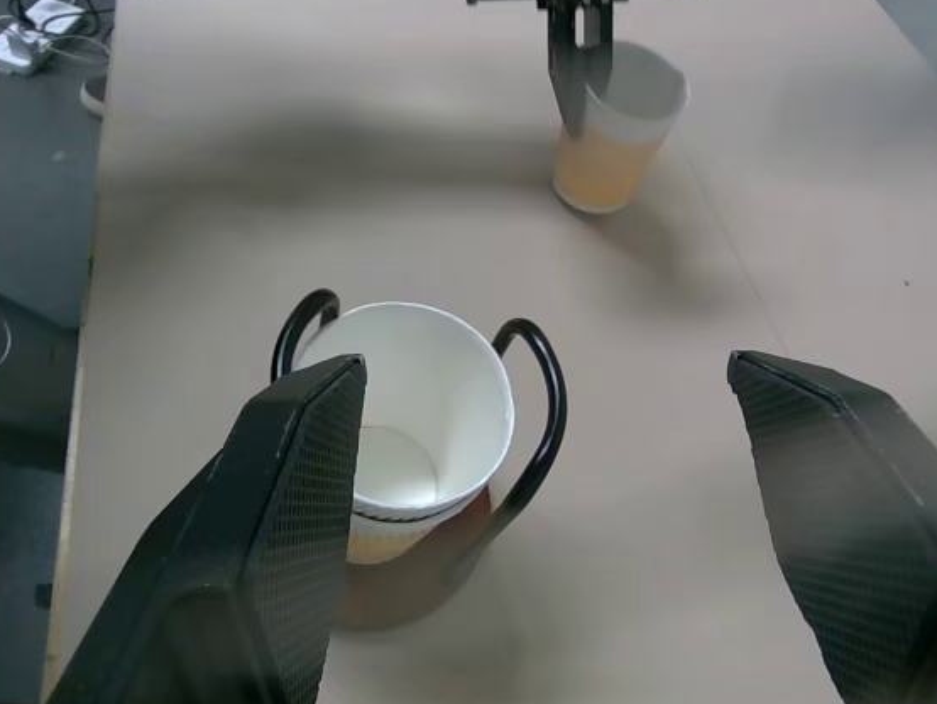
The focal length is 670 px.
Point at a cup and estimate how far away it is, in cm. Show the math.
Location: (608, 143)
Edges: (568, 205), (656, 52)
Size in pixels = √((656 - 568)² + (205 - 52)²) = 177 px
Actual size ≈ 10.4 cm
Depth = focal length × actual size / size in pixels = 670 × 10.4 / 177 = 39.4 cm
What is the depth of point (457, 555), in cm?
29.0
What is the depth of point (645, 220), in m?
0.447
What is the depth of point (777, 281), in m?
0.451
